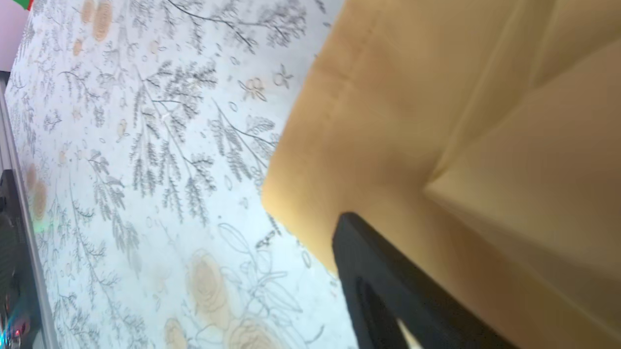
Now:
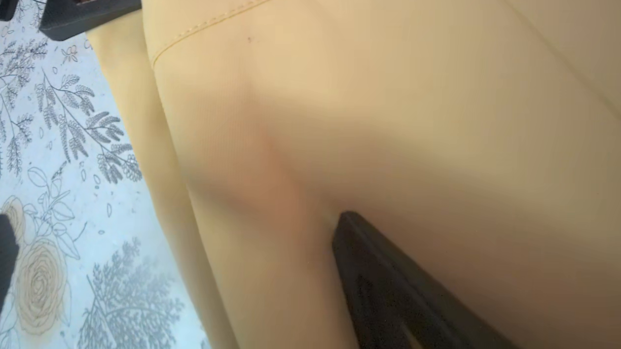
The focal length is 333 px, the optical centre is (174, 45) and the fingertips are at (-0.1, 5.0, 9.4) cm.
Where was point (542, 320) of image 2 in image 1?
out of view
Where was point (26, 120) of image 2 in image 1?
[204, 161]
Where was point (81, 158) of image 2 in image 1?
[294, 237]
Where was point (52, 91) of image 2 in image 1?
[234, 133]
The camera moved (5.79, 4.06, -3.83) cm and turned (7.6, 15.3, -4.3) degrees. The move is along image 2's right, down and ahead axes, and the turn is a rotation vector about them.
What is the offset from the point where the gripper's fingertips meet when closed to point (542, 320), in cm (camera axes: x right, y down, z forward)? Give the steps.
In image 1: out of view, so can't triangulate
Depth by eye ≈ 7.2 cm
Right of the camera ≈ 8.0 cm
Down from the camera ≈ 5.6 cm
Offset = (right, down, depth) − fingertips = (8.0, 5.6, 7.2) − (-0.1, 5.0, 9.4) = (8.1, 0.6, -2.2) cm
Would closing now pinch that exact spot? no
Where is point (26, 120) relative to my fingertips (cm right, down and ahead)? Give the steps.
In image 1: (204, 161)
Lens distortion: small
With the camera's turn undone = (204, 161) rotated by (-7.6, -15.3, 4.3) degrees = (102, 214)
Disparity in y = 214 − 120 = 94 px
Pixels from centre = 214 − 45 = 169 px
Depth = (focal length × move down − pixels from centre × move ahead) / disparity = (333 × 4.06 − 169 × (-3.83)) / 94 = (1351.98 − (-647.27)) / 94 = 1999.25 / 94 = 21.3 cm
Right of the camera ≈ -9.5 cm
Down from the camera ≈ 4.5 cm
Offset = (right, down, depth) − fingertips = (-9.5, 4.5, 21.3) − (-0.1, 5.0, 9.4) = (-9.4, -0.5, 11.9) cm
Would closing now pinch that exact spot? no
